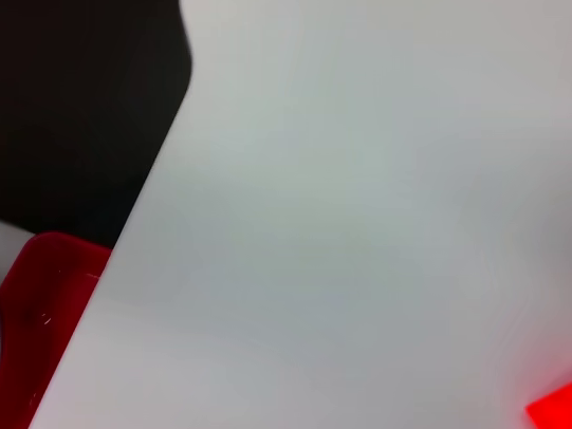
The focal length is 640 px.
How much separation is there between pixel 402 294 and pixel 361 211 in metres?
0.035

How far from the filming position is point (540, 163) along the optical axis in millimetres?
253

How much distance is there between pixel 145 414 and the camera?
0.701 feet

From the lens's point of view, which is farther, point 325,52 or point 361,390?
point 325,52

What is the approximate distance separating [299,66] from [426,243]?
3.72 inches

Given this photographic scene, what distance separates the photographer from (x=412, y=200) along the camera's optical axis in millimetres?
247

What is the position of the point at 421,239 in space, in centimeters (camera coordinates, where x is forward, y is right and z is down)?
(24.0, 5.1, 0.9)

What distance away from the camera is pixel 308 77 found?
27.2cm

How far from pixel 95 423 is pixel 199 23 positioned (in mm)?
171

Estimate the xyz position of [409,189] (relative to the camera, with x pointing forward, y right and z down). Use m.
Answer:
(0.249, 0.048, -0.010)

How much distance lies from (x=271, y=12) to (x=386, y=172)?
9.4 cm

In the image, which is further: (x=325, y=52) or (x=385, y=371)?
(x=325, y=52)

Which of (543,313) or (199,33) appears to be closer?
(543,313)

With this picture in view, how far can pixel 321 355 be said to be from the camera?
0.222 m

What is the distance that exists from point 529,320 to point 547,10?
0.471 feet

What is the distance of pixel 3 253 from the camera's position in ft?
2.457

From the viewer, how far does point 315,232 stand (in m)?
0.241

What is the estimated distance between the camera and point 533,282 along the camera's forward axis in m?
0.232

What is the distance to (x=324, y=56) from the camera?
27.6 cm

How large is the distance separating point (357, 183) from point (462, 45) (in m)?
0.082

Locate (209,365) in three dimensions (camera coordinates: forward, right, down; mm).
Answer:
(220, -26, 52)
